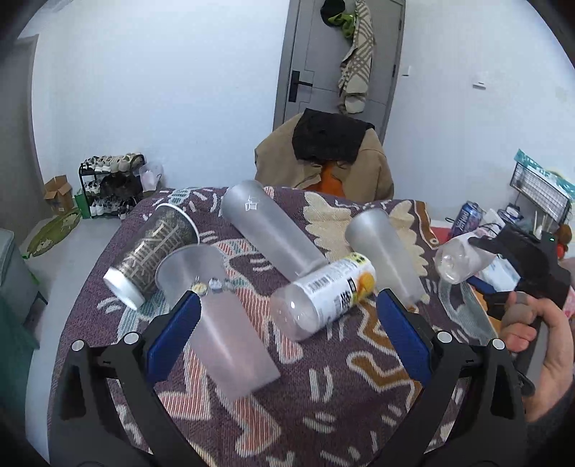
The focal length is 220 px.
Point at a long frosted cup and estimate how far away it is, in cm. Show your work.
Location: (272, 234)
Edges: (254, 246), (288, 216)
Apparent size = √((288 - 254)² + (246 - 216)²) = 45 px
Real size ≈ 6.9 cm
Depth = focal length · real size / apparent size = 220 · 6.9 / 45 = 33.7 cm
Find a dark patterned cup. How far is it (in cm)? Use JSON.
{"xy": [151, 259], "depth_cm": 22.9}
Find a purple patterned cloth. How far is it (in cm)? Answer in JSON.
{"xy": [323, 395], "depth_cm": 18.3}
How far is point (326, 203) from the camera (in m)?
0.46
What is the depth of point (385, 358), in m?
0.22
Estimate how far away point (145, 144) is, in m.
1.41
